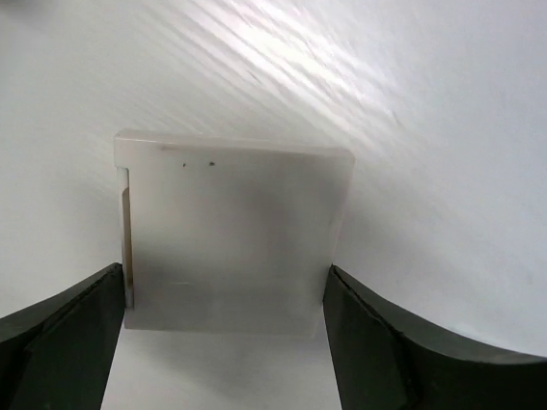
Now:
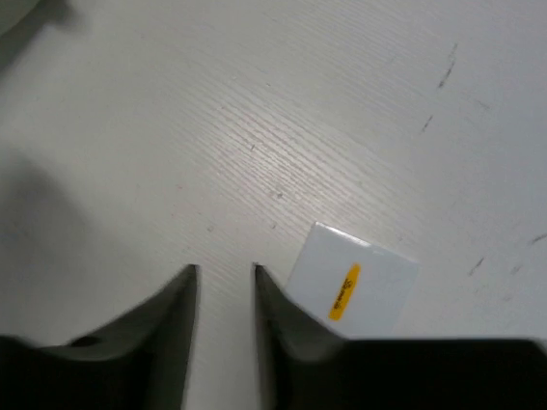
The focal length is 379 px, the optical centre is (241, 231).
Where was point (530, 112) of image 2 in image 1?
out of view
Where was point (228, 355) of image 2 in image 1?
out of view
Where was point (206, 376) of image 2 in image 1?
out of view
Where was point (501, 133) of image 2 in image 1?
out of view
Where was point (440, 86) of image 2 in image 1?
out of view
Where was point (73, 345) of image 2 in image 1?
on the gripper
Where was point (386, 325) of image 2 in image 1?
out of view
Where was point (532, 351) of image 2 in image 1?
on the gripper
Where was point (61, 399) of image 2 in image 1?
on the gripper
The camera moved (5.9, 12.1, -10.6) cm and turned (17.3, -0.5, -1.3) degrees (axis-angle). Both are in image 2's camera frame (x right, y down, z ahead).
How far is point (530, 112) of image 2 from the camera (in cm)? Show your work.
In image 1: out of view, so can't triangulate
Depth by eye: about 25.4 cm
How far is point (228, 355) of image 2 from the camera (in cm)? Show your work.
In image 1: out of view, so can't triangulate
Depth by eye: about 27.6 cm
